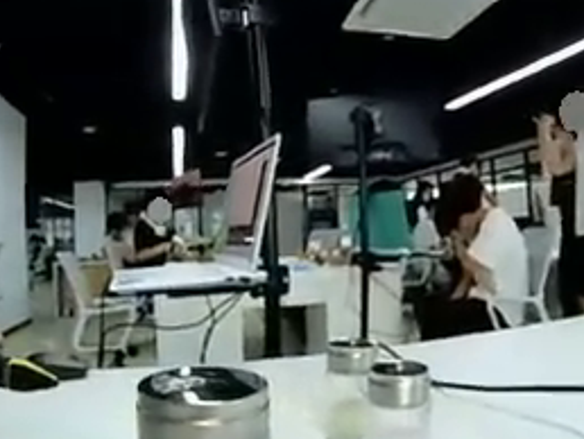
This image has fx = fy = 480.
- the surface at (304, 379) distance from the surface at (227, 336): 1.54 metres
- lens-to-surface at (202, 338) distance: 1.87 metres
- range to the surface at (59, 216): 5.02 metres
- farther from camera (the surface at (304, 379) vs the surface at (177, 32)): The surface at (177, 32)
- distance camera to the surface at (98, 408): 0.46 metres
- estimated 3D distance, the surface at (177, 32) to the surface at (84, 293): 2.02 metres
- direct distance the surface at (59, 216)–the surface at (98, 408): 5.17 metres
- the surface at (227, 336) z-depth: 2.07 metres
